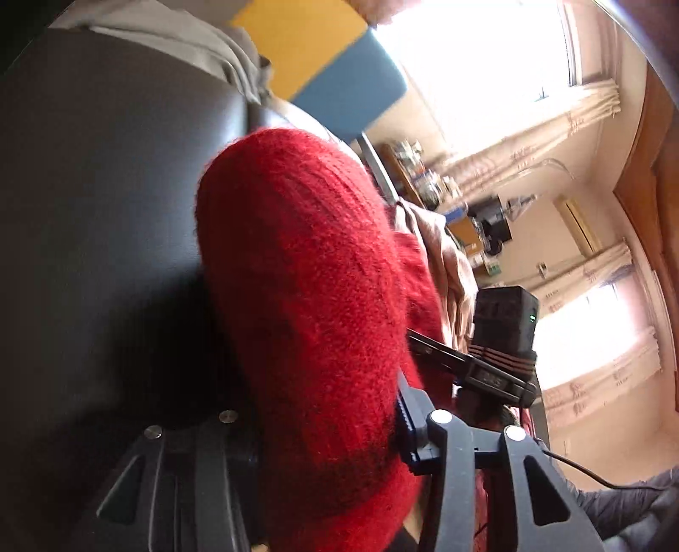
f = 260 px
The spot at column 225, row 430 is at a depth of 7.6 centimetres.
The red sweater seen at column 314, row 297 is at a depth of 8.0 centimetres.
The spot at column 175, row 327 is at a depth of 12.9 centimetres.
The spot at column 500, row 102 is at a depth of 115.4 centimetres.
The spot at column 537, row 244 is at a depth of 233.3 centimetres.
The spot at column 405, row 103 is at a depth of 113.2 centimetres.
